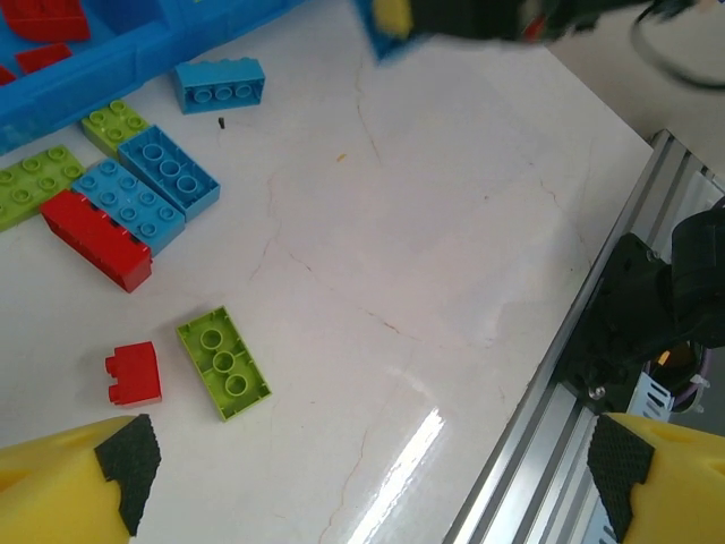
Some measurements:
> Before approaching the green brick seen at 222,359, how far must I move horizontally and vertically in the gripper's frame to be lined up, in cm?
left: 8.8 centimeters, then down: 9.3 centimeters
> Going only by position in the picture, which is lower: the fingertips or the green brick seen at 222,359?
the fingertips
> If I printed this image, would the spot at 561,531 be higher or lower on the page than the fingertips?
lower
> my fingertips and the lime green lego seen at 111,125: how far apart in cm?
30.0 centimeters
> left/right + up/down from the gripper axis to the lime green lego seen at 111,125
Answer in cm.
left: 17.4 centimeters, then up: 3.2 centimeters
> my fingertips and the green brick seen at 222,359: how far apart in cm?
19.7 centimeters
